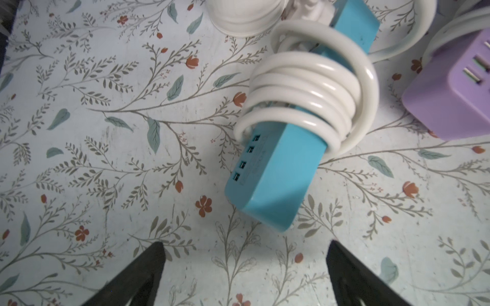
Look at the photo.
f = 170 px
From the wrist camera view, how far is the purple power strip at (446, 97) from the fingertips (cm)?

14.5 centimeters

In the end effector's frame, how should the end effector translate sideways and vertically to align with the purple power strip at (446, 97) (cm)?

Right by 12.0 centimeters; up by 7.0 centimeters

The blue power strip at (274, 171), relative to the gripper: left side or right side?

Right

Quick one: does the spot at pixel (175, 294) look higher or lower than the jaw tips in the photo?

Lower

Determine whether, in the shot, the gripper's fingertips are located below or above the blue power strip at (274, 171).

Below

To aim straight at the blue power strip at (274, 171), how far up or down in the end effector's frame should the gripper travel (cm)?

Up by 3.8 centimeters

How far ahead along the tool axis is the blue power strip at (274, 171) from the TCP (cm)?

1.6 centimeters

